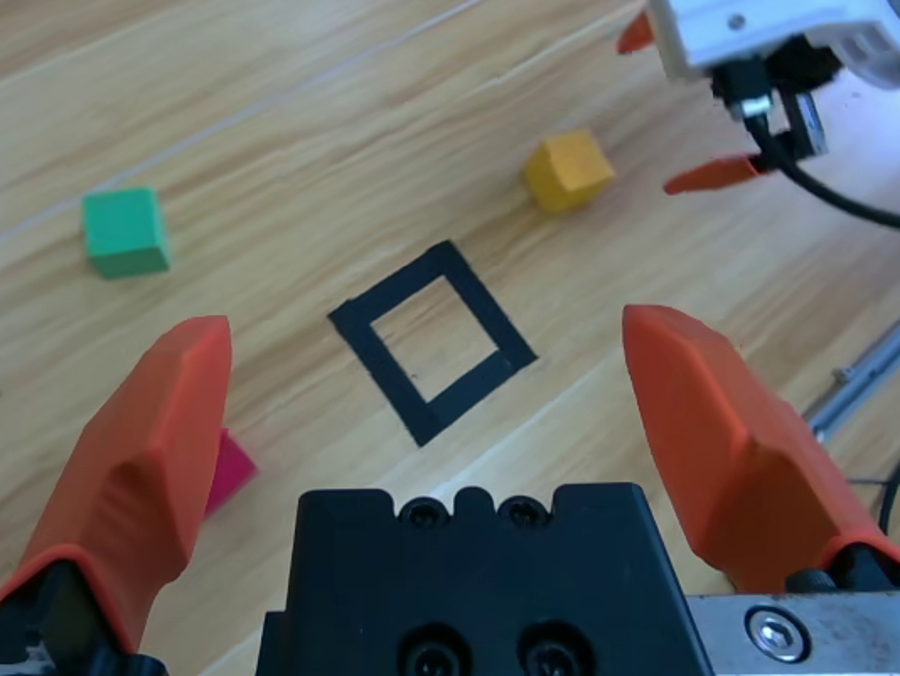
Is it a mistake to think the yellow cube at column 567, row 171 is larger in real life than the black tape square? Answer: Yes
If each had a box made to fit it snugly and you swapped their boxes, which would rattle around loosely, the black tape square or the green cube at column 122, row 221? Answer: The green cube
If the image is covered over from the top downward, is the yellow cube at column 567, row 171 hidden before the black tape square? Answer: Yes
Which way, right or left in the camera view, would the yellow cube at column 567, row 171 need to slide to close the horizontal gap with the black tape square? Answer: Left
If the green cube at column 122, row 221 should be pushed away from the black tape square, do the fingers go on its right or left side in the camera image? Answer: Right
